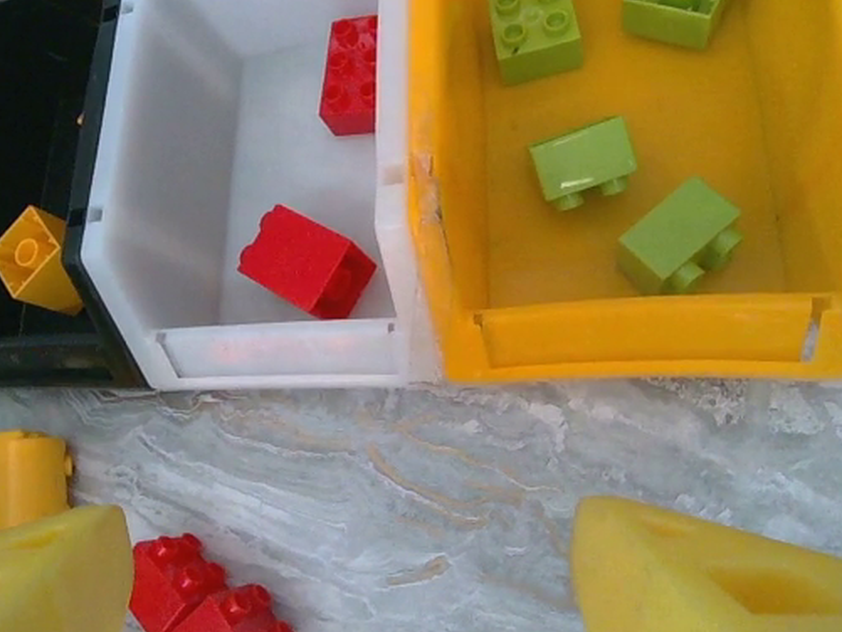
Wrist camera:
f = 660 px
Which direction on screen, down or up, brings the square green brick seen at (533, 19) to the red lego seen at (301, 259)?
Answer:
Down.
Identify the direction, left or right, in which the yellow-orange lego seen at (26, 258) must move to be horizontally centred in the picture.
Answer:
Right.
If the square green brick seen at (533, 19) stays put, which way does the red lego seen at (301, 259) go to reach it, right or left?
Answer:
Right.
With respect to the picture, does the square green brick seen at (533, 19) head down or up to reach the yellow-orange lego seen at (26, 258)?
Answer:
Down.
